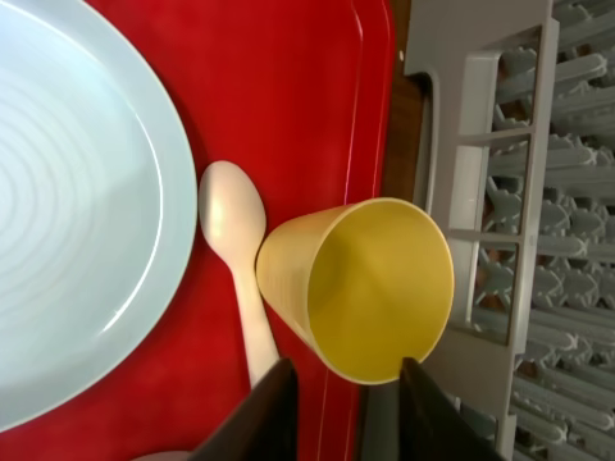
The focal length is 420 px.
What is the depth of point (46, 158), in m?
0.175
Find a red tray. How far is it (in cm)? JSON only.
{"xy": [272, 68], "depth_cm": 22.7}
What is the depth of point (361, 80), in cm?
25.3
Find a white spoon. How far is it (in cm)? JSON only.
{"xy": [232, 213], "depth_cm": 20.9}
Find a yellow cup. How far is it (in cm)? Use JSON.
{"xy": [355, 266], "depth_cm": 23.3}
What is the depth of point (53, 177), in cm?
17.6
